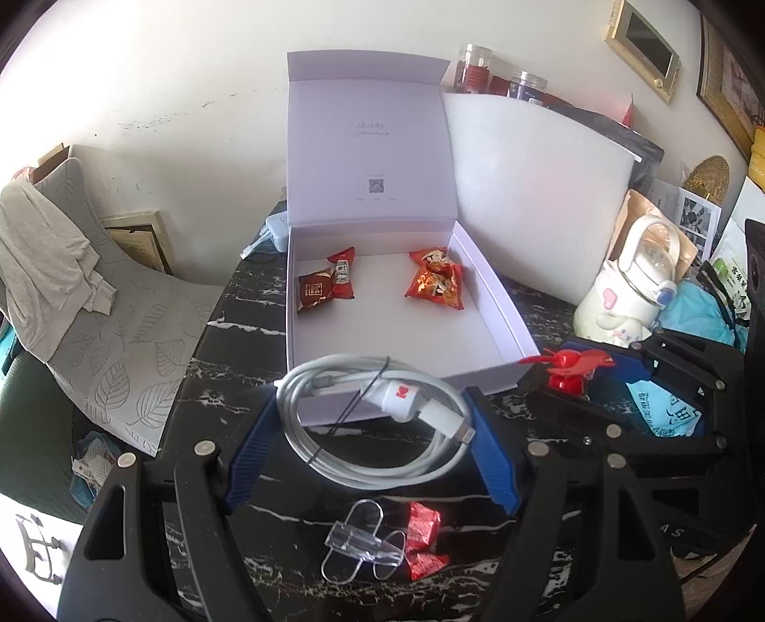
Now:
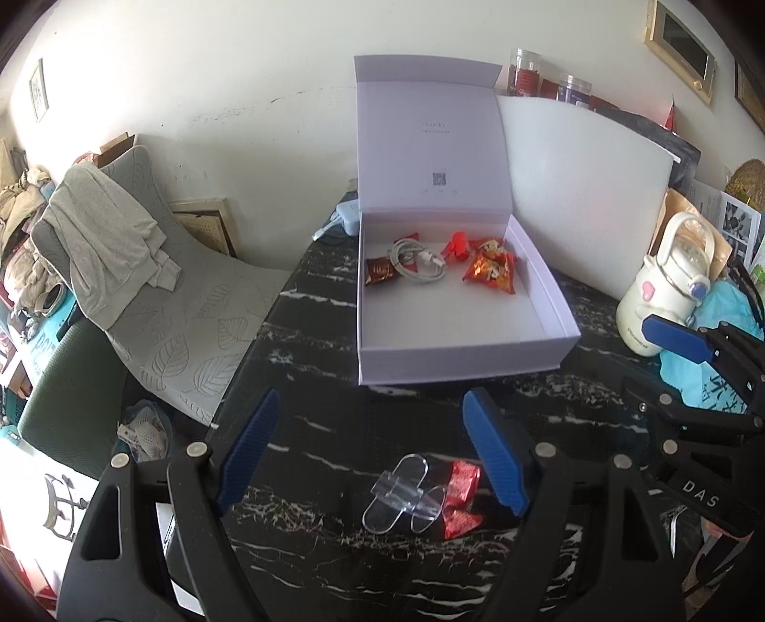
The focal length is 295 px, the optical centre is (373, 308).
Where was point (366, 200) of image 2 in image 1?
[295, 212]
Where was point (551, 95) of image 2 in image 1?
[501, 92]
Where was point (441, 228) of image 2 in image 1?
[379, 239]
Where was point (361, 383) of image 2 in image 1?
[300, 424]
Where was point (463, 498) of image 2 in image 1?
[425, 541]
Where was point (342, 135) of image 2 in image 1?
[275, 140]
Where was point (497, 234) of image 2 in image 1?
[441, 242]
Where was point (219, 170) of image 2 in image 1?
[150, 181]
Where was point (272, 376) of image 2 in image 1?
[205, 420]
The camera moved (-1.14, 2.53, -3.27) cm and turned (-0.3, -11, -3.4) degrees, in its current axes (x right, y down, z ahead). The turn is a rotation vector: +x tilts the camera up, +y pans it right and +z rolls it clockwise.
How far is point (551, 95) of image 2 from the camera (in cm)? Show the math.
Match in image 1: (501, 92)
Lens distortion: too large to triangulate
Depth by eye ≈ 34.0 cm
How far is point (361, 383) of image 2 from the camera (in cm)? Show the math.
Match in image 1: (300, 424)
Lens distortion: too large to triangulate
Depth by eye ≈ 27.8 cm
